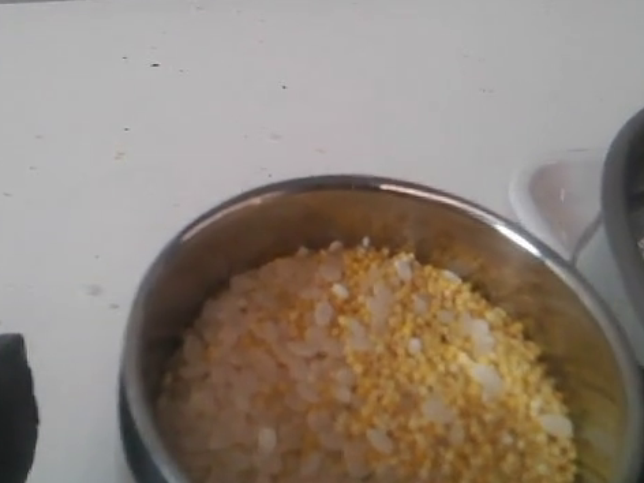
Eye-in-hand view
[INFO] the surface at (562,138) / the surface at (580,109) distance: 28 millimetres
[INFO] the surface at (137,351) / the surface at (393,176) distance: 163 millimetres
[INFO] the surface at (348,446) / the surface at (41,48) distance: 269 millimetres
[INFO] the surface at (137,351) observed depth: 98 millimetres
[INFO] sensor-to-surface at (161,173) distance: 239 millimetres
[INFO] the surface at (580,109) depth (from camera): 296 millimetres
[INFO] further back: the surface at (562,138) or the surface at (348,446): the surface at (562,138)
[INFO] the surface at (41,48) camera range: 302 millimetres
